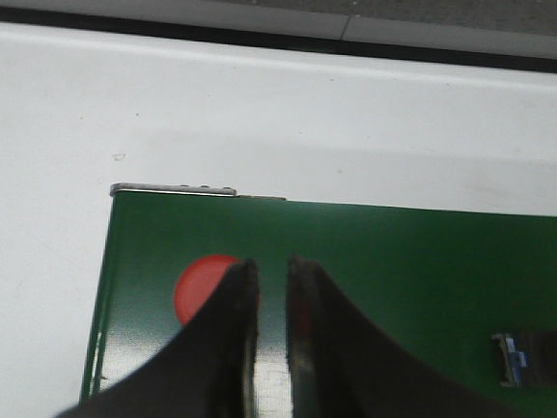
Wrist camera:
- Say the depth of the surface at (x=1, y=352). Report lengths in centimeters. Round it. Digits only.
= 32
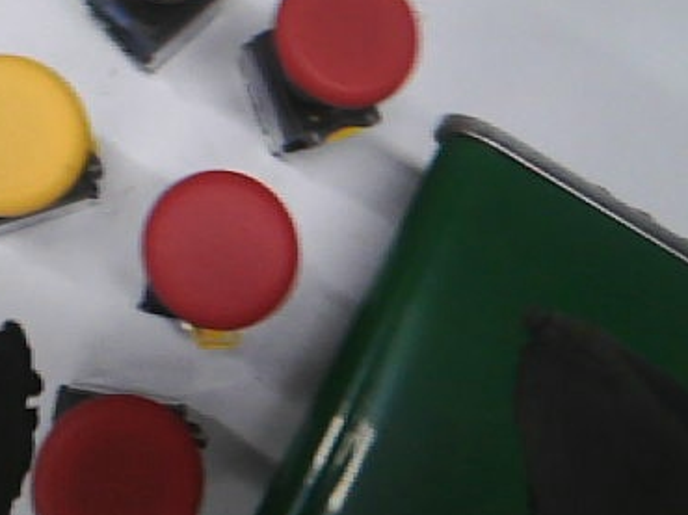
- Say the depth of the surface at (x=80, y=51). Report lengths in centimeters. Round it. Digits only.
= 28
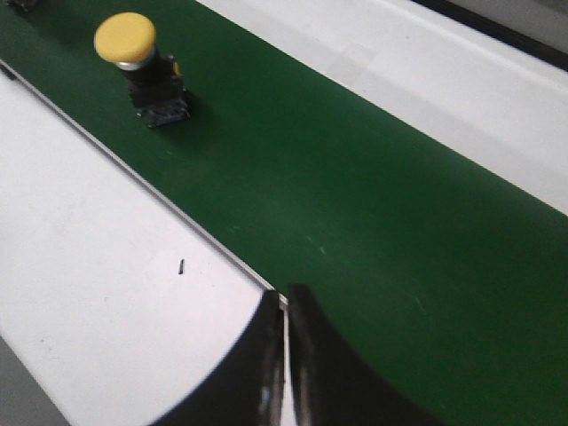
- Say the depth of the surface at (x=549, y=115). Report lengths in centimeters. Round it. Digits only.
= 37
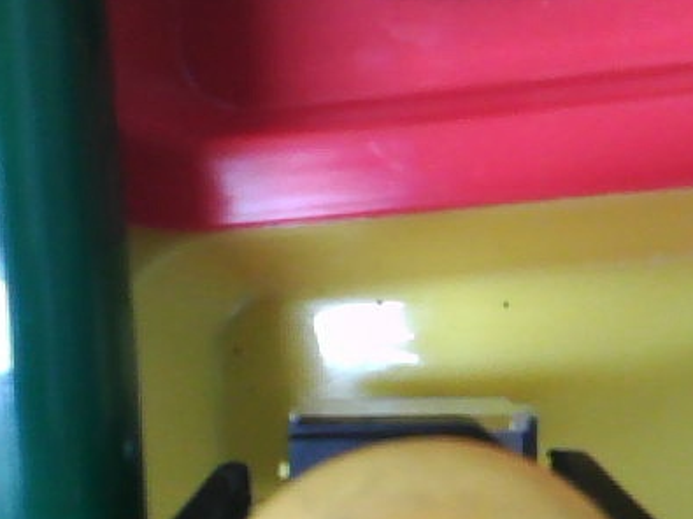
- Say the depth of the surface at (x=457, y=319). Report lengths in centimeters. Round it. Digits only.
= 16
